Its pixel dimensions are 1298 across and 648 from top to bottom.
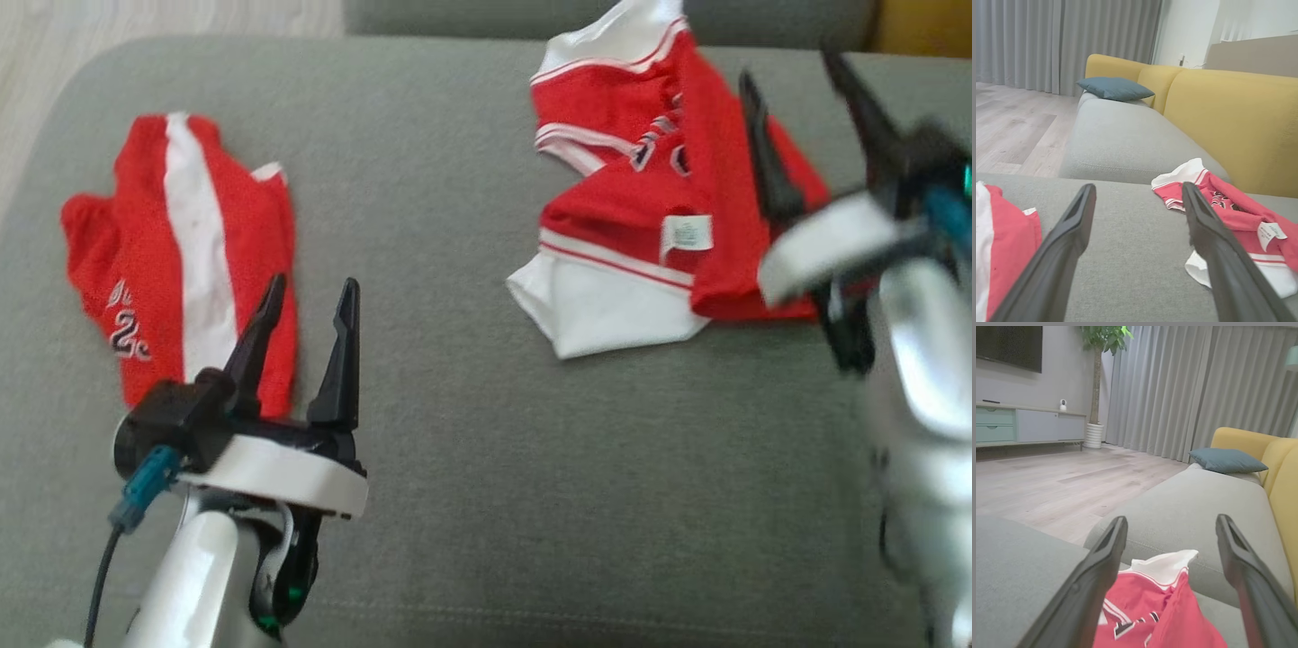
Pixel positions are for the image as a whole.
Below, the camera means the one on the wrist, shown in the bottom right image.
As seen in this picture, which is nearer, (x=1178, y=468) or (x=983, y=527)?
(x=983, y=527)

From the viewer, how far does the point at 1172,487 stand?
0.94 metres

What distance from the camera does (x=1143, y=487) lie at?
82.51 inches

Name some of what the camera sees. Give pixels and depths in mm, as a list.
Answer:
- crumpled red jersey (1150, 603): 297 mm
- blue pillow (1226, 459): 1526 mm

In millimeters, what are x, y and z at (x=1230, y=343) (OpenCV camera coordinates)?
(1322, -2051, 3104)

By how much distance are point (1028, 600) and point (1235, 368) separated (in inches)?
146.95

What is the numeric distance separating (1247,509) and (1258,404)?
2.91 meters

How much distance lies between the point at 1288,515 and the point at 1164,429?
3.20 metres

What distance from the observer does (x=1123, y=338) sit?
3.15 metres

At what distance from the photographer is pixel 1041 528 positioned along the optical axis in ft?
3.93

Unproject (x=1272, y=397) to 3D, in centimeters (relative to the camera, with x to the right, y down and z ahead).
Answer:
(190.9, -127.9, 296.1)

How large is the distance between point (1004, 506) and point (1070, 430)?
177.6cm

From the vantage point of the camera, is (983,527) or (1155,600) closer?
(1155,600)

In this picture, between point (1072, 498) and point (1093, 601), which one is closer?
point (1093, 601)

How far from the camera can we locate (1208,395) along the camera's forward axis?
3.36 meters

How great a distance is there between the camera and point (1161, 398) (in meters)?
3.70

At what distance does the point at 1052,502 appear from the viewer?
1510 millimetres

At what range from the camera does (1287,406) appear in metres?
2.89
